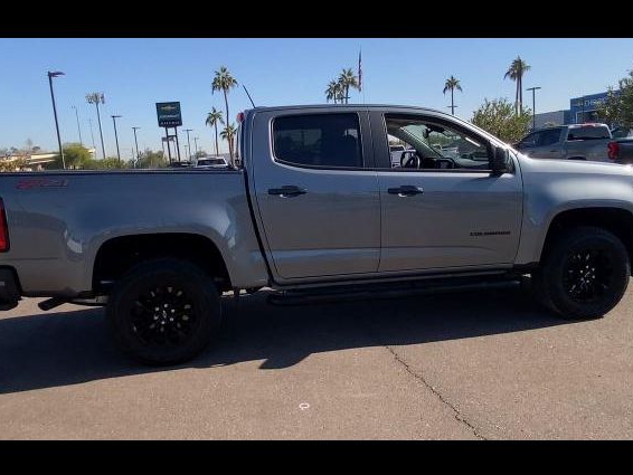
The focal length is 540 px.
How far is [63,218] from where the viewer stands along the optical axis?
155 inches

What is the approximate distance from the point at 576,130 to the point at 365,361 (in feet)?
42.0

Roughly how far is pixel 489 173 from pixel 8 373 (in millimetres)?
4334

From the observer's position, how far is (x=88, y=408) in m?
3.59

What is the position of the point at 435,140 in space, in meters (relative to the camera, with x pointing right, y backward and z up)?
(1.22, -5.47, 0.99)

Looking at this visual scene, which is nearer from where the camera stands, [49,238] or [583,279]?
[49,238]

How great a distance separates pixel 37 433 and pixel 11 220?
153 centimetres

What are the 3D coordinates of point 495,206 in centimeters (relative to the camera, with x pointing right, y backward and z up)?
(156, -466, 27)

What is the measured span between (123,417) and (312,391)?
4.07 ft

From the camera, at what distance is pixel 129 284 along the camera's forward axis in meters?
4.07

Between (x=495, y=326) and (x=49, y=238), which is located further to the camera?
(x=495, y=326)

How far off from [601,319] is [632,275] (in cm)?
55

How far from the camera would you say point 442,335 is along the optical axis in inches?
186

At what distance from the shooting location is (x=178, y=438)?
10.3 ft

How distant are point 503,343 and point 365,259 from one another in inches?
53.1

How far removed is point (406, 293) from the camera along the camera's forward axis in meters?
4.56

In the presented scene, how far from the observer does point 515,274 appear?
4933 millimetres

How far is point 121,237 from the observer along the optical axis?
409 centimetres

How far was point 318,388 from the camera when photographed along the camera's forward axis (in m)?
3.74

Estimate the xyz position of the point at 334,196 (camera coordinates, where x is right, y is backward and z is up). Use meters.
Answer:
(0.15, -4.36, 0.34)

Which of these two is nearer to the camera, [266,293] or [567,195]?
[567,195]

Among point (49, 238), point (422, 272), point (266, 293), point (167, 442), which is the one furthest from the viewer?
point (266, 293)

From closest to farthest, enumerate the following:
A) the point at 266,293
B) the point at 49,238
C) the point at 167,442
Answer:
the point at 167,442 → the point at 49,238 → the point at 266,293
